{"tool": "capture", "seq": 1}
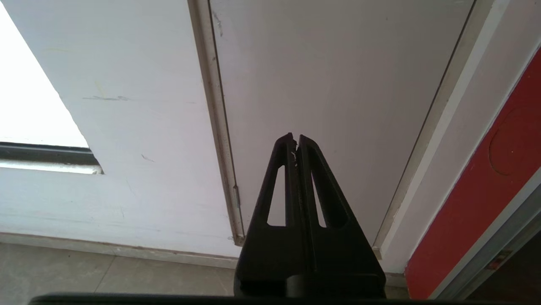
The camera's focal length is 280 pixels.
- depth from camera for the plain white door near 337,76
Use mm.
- roughly 623 mm
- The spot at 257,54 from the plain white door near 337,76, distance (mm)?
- roughly 188 mm
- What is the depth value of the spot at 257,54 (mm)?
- roughly 613 mm
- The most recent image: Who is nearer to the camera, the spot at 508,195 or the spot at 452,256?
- the spot at 508,195
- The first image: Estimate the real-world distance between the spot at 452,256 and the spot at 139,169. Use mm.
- roughly 924 mm
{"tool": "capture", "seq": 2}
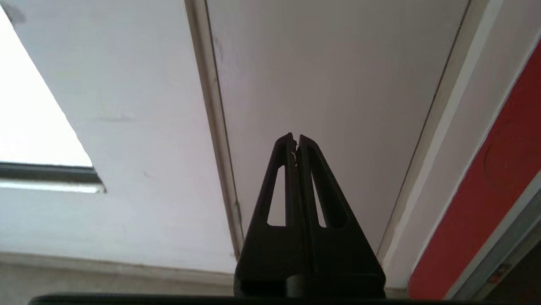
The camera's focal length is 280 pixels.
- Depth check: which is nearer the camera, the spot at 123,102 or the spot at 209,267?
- the spot at 123,102
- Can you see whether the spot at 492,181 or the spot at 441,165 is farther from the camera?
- the spot at 441,165
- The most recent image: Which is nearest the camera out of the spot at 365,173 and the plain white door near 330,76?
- the plain white door near 330,76
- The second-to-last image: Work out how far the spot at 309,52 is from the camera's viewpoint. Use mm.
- roughly 597 mm
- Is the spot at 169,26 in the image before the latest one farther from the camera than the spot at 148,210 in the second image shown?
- nope
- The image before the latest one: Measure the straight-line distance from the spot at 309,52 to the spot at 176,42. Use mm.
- roughly 286 mm
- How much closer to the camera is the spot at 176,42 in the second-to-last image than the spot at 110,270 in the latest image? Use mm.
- 632 mm
